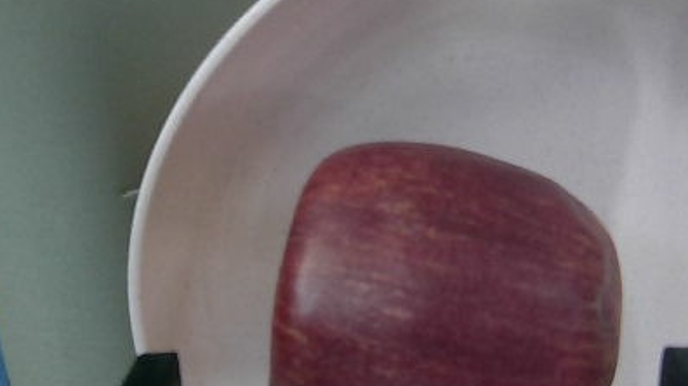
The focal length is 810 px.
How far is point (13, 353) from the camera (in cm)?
23.4
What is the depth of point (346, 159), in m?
0.172
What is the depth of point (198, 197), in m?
0.198
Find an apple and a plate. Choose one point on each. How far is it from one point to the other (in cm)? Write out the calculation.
Apple: pixel (447, 308), depth ≈ 14.4 cm
Plate: pixel (636, 42), depth ≈ 19.4 cm
Gap in the image plane ≈ 7.5 cm
Depth gap = 19.4 - 14.4 = 5.0 cm
Straight-line distance = sqrt(gap in the image plane^2 + depth gap^2) = sqrt(7.5^2 + 5.0^2) = 9.0 cm
